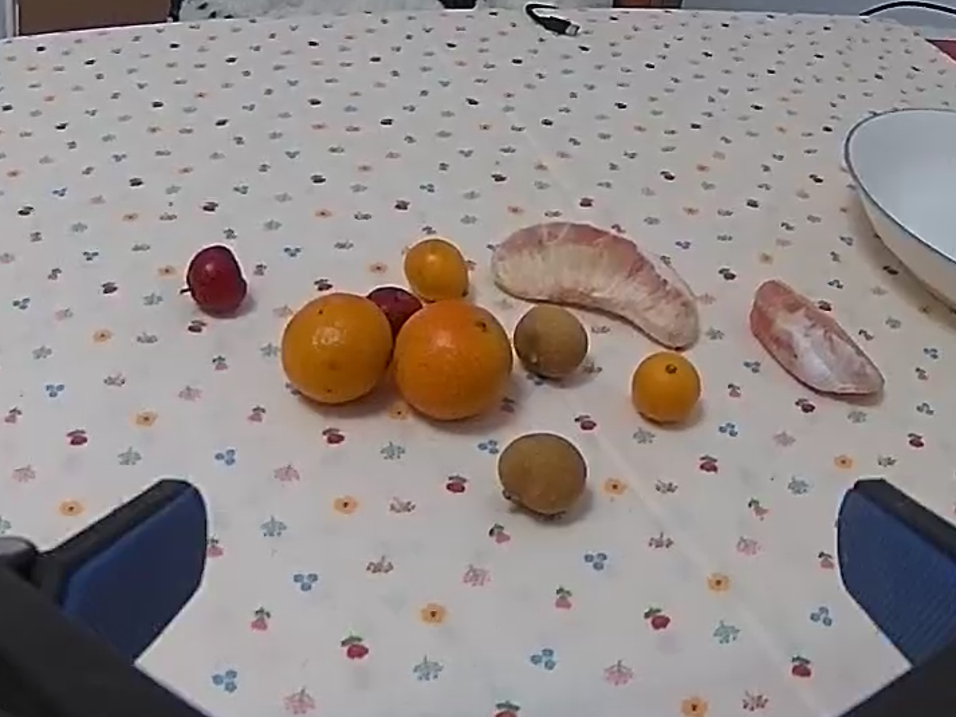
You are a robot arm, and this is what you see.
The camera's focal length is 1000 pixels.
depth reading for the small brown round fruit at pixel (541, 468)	12.2 inches
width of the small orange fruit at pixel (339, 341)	1.5 inches
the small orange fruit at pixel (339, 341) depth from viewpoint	13.2 inches
